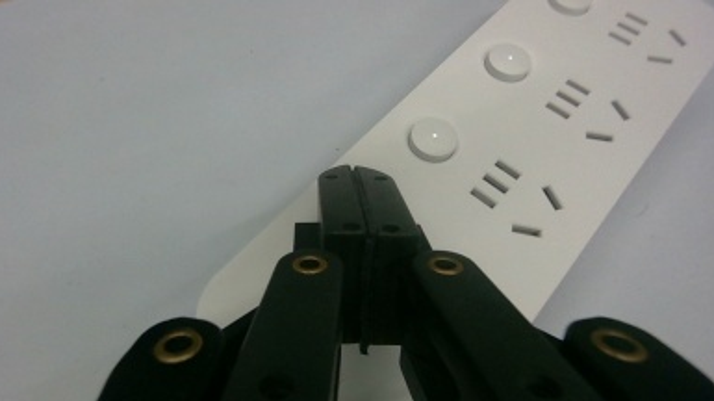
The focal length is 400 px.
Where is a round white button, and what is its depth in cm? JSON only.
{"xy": [433, 138], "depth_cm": 12.1}
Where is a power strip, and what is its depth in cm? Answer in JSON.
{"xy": [523, 140], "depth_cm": 12.2}
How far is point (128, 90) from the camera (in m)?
0.174
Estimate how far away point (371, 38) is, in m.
0.185
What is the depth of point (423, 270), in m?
0.073
